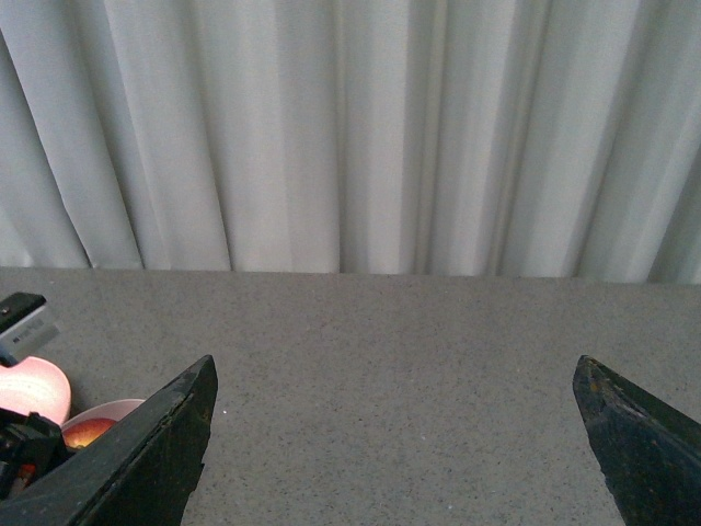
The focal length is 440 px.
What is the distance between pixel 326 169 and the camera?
0.615 meters

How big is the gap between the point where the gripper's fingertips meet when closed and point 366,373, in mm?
415

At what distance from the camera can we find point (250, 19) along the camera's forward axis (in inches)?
20.12

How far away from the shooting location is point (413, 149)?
0.612 m

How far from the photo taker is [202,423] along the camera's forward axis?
0.297 ft

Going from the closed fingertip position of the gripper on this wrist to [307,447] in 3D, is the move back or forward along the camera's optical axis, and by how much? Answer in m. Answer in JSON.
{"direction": "forward", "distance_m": 0.318}

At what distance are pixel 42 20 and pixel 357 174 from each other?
16.64 inches

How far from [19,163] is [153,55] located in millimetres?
273

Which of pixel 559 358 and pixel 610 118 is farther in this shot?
pixel 610 118

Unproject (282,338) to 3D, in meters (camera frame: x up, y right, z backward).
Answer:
(-0.089, -0.088, -0.556)

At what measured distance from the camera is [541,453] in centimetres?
41.2

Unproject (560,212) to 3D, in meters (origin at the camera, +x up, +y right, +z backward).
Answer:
(0.084, 0.313, -0.649)

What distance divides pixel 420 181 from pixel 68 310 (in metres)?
0.540

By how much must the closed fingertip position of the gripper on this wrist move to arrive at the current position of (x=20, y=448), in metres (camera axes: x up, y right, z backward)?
(-0.081, -0.198, -0.148)

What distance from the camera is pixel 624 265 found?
68.7 cm

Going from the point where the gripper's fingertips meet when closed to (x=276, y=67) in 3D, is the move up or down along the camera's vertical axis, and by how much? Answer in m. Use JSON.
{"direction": "up", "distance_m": 0.269}

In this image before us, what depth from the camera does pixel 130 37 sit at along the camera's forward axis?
0.505m

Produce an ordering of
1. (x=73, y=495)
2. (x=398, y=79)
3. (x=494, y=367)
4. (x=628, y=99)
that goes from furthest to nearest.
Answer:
1. (x=628, y=99)
2. (x=398, y=79)
3. (x=494, y=367)
4. (x=73, y=495)

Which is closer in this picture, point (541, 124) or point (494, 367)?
point (494, 367)

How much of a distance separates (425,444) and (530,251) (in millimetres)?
406

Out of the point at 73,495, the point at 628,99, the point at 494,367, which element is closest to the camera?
the point at 73,495

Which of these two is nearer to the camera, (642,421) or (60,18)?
(642,421)

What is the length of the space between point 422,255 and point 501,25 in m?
0.346

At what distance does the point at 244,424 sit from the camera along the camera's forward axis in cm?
44.2

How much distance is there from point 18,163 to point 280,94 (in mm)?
394

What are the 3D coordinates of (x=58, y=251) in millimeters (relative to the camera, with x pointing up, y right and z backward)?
(27, -471, -696)

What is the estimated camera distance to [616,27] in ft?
1.680
